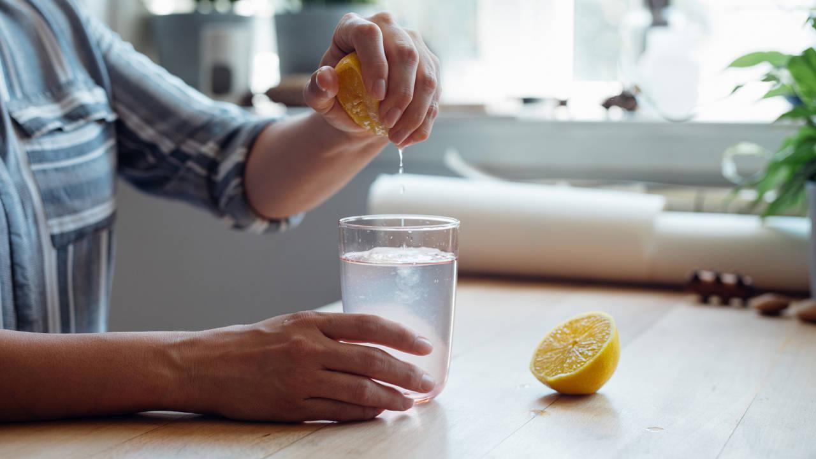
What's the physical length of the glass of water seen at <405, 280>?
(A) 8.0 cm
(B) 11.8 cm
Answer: B
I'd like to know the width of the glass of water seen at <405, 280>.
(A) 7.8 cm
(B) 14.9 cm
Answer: A
